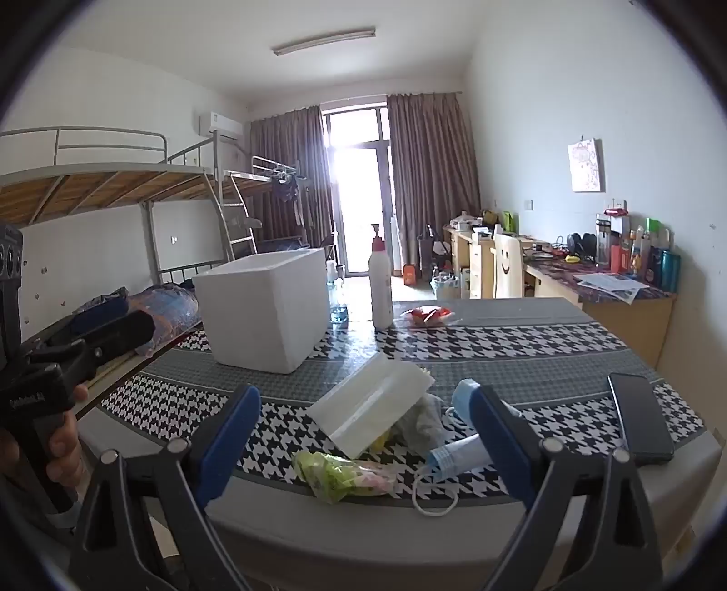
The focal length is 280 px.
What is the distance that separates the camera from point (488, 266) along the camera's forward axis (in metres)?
1.796

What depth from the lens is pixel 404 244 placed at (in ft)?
12.449

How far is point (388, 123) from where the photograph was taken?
3.296 metres

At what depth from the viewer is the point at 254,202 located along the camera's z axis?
3903 millimetres

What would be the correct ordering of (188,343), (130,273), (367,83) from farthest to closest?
(367,83), (130,273), (188,343)

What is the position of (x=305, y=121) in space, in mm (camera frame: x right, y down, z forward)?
(-870, -2798, 3383)

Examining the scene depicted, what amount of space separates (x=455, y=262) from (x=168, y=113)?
3.704 metres

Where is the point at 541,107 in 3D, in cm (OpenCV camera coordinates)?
(125.4, -143.2, 127.1)

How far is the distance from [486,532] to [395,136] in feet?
13.491

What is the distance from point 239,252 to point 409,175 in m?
2.564

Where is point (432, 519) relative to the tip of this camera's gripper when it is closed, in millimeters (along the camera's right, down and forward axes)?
(52, 127, 38)

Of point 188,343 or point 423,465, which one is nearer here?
point 423,465

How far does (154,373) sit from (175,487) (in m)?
0.503

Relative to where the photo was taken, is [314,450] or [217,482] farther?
[314,450]

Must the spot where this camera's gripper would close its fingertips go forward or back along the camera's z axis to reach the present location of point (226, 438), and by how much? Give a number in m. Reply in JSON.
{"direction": "back", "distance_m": 0.053}

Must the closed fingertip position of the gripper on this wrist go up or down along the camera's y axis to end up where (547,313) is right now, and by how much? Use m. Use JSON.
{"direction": "up", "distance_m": 0.029}

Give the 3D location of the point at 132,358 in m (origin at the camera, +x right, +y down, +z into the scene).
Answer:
(-1.235, 0.257, 1.090)

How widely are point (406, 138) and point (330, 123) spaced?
1202 mm

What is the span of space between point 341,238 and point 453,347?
3751 millimetres

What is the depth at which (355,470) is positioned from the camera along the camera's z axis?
191 mm

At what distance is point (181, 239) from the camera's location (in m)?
2.539

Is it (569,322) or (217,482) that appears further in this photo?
(569,322)

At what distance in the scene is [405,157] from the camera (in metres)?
3.417

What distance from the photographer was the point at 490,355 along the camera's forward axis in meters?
0.396

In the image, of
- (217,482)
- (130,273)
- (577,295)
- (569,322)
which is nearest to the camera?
(217,482)

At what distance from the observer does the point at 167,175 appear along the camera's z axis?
1.396 meters

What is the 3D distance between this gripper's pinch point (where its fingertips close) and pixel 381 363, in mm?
190
